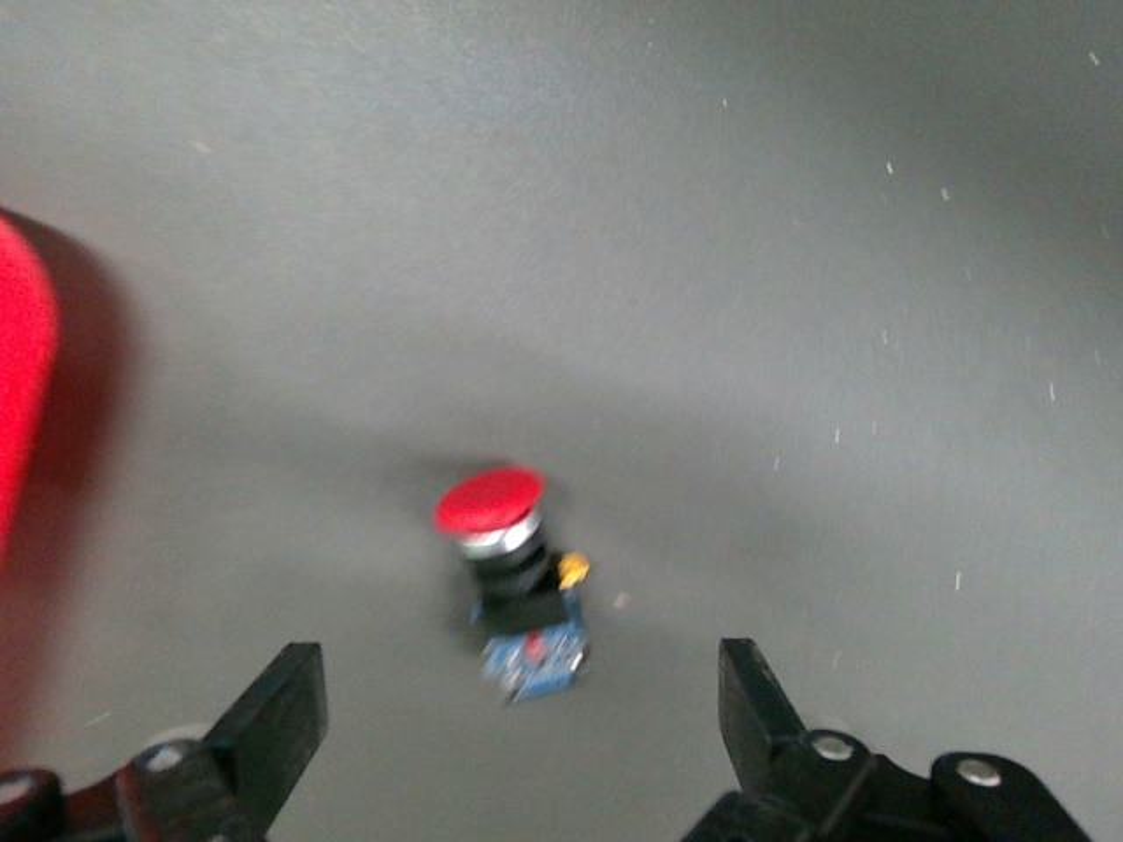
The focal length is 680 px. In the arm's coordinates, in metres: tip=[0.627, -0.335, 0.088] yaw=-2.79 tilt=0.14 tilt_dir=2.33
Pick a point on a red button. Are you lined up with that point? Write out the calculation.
Red button: at (511, 579)
Where the gripper would land: (524, 565)
Offset right in the picture ≈ -0.005 m
Offset up in the picture ≈ -0.005 m
Picture right, in the arm's axes = (cos(yaw), sin(yaw)) = (cos(-2.79), sin(-2.79)) = (-0.939, -0.344)
Picture up, in the arm's axes = (-sin(yaw), cos(yaw)) = (0.344, -0.939)
Move = offset right × picture right + offset up × picture up = -0.005 × (-0.939, -0.344) + (-0.005) × (0.344, -0.939) = (0.003, 0.006) m
Target = tip + move = (0.627, -0.335) + (0.003, 0.006) = (0.630, -0.329) m
Distance to move = √(0.003² + 0.006²) = 0.007 m
Lined up (within 0.02 m)? 0.007 < 0.02, so yes
